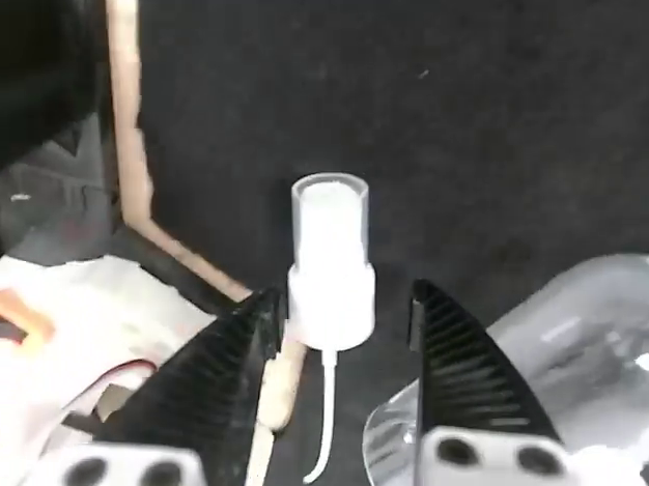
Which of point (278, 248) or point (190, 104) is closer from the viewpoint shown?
point (190, 104)

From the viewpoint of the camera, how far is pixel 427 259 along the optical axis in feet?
0.410

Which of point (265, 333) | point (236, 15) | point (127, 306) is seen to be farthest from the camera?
point (127, 306)

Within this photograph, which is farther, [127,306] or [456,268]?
[127,306]

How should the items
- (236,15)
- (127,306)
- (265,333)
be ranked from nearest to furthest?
(236,15) < (265,333) < (127,306)

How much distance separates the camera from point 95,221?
0.134 meters

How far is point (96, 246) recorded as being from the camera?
14.0 centimetres

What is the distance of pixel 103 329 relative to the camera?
0.497 ft

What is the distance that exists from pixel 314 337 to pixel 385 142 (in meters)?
0.053

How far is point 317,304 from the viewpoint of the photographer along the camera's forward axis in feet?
0.393

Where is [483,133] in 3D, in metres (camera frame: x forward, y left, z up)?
(0.103, -0.035, 0.024)

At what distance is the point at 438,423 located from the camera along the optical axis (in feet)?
0.277

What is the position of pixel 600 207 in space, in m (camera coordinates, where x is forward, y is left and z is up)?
(0.109, -0.063, 0.008)

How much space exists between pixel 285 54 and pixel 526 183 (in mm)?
61

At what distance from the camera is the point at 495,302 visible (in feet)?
0.422

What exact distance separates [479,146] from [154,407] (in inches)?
3.40

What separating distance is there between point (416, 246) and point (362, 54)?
0.163ft

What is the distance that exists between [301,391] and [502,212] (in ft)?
0.305

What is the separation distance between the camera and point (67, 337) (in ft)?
0.506

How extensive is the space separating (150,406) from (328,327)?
0.159 ft

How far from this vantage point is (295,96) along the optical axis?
0.349 ft

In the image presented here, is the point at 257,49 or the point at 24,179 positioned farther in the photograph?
the point at 24,179

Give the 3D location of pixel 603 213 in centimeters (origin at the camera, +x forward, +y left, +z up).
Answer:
(11.0, -6.4, 0.7)
